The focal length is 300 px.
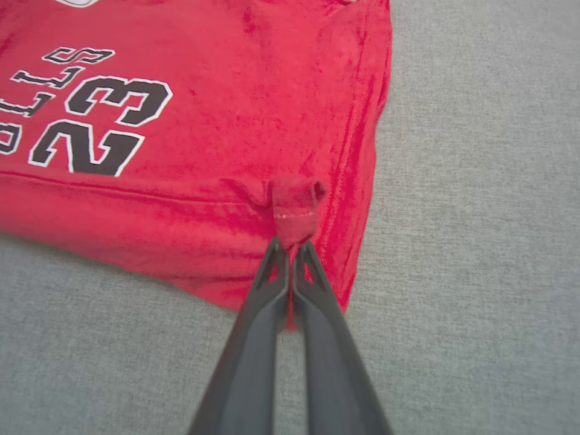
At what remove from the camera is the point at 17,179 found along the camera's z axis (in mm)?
162

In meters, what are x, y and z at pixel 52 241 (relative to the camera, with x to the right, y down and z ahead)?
(-0.134, 0.014, 0.160)

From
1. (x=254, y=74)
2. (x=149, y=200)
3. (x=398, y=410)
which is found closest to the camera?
(x=398, y=410)

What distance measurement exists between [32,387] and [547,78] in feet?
1.17

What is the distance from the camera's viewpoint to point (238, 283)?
13.8 cm

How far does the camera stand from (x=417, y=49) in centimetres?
21.7

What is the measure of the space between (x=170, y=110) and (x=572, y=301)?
24.4cm

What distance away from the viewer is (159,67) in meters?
0.22

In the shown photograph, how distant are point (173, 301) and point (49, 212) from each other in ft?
0.28

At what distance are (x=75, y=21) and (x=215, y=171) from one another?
0.26 m

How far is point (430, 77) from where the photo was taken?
20.1cm

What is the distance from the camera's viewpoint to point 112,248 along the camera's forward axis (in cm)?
15.1

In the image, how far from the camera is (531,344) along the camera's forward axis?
128 millimetres

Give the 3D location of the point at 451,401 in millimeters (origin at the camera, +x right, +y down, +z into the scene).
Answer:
(66, 76, 123)

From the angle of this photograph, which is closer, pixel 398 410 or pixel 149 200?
pixel 398 410

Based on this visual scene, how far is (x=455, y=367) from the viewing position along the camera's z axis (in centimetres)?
12.7

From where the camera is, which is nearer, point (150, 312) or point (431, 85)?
point (150, 312)

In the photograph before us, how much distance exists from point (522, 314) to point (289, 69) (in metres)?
0.20

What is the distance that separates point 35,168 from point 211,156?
0.10m

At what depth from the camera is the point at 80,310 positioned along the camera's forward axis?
0.496 feet

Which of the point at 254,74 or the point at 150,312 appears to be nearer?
the point at 150,312

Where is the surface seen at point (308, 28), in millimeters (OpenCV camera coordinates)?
(14, -149, 231)

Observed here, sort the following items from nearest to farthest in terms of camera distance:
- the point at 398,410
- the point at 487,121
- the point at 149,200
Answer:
the point at 398,410 → the point at 149,200 → the point at 487,121
